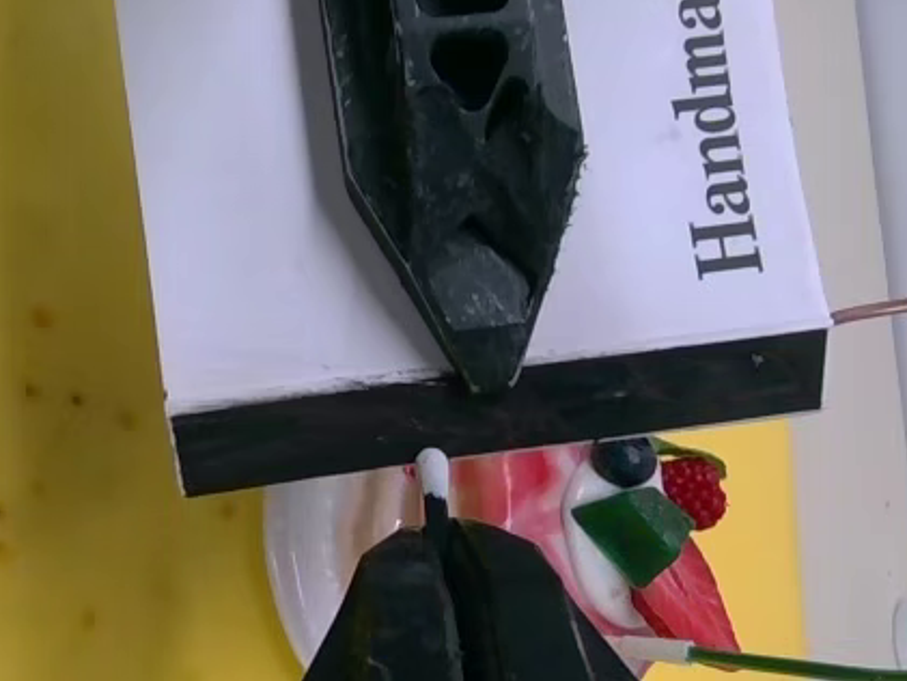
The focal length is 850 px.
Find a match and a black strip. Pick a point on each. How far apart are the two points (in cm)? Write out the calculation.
Match: pixel (434, 481), depth ≈ 11.0 cm
Black strip: pixel (500, 410), depth ≈ 12.1 cm
Offset across the image ≈ 1.4 cm
Depth offset = 12.1 - 11.0 = 1.1 cm
Distance = √(offset across the image² + depth offset²) = √(1.4² + 1.1²) = 1.8 cm
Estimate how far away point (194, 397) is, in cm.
11.8
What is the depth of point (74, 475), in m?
0.189
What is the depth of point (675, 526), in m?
0.201
